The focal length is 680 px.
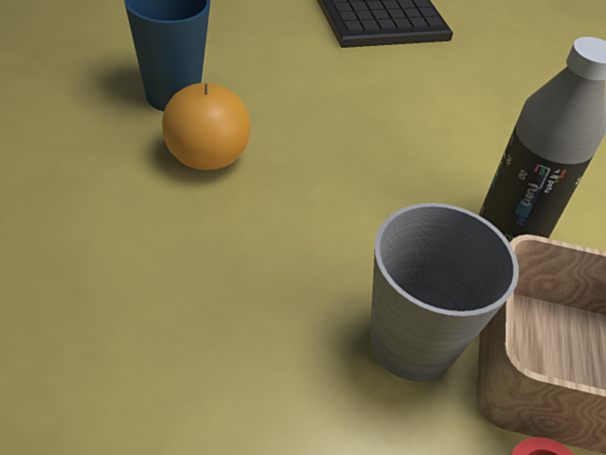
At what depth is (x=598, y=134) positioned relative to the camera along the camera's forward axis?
1.506ft

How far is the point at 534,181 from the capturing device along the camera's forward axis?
48.7 cm

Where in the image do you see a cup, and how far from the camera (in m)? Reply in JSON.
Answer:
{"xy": [440, 276], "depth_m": 0.479}

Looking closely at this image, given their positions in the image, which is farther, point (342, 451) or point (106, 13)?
point (106, 13)

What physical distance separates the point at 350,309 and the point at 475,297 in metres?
0.09

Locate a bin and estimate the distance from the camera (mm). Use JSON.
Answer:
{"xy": [583, 342], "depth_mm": 497}

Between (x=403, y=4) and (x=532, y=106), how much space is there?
1.155ft

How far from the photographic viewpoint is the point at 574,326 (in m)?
0.51

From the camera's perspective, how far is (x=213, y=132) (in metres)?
0.54

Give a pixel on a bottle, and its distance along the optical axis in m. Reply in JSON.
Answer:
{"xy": [552, 144], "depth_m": 0.461}

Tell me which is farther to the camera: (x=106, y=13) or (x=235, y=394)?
(x=106, y=13)

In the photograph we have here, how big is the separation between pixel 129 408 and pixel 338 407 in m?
0.13

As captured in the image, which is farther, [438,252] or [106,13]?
[106,13]

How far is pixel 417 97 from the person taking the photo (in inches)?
26.99

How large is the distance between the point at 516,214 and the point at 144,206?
291 mm

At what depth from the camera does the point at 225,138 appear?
1.785 feet

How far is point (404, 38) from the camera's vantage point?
0.74 m

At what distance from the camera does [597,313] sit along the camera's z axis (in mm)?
516

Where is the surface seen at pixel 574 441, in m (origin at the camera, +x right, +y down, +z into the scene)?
(0.177, 0.139, 0.439)

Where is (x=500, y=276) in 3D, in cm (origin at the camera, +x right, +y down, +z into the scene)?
(12.5, 3.1, 42.9)
